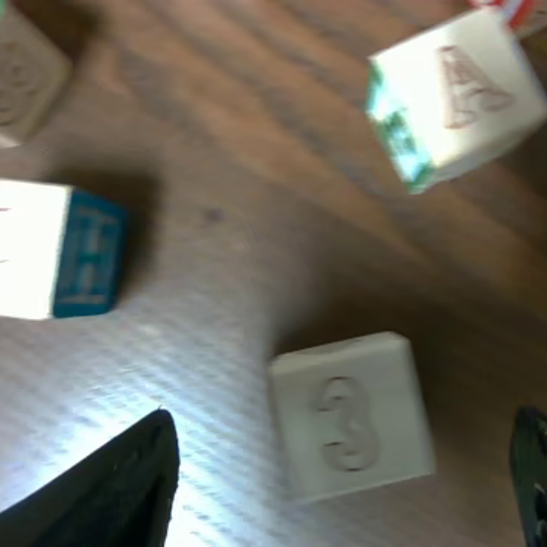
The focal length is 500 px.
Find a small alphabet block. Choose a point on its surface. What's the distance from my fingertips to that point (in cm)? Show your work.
Where the fingertips would meet: pixel (334, 452), depth ~ 9.5 cm
Small alphabet block: pixel (17, 240), depth ~ 10.7 cm
Ahead = object depth - fingertip depth = 10.7 - 9.5 = 1.2 cm
Right of the fingertips ~ -6.9 cm
Down from the fingertips ~ -4.1 cm
Total distance = sqrt(ahead**2 + right**2 + down**2) = sqrt(1.2**2 + (-6.9)**2 + (-4.1)**2) = 8.1 cm
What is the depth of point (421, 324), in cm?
13.6
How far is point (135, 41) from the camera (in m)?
0.141
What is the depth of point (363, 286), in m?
0.137
